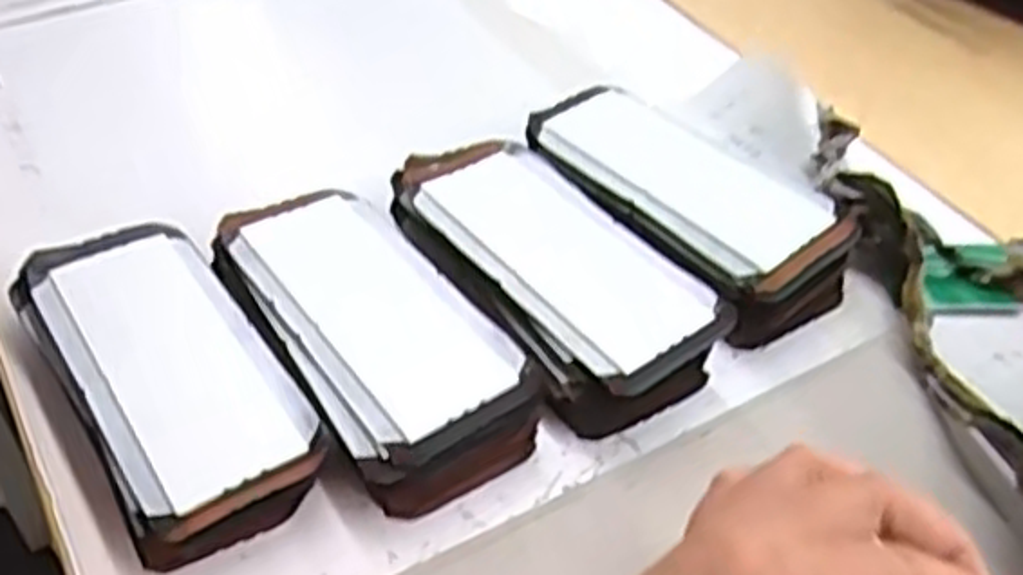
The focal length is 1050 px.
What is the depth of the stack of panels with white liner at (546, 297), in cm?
48.8
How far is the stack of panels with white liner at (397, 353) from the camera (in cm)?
45.9
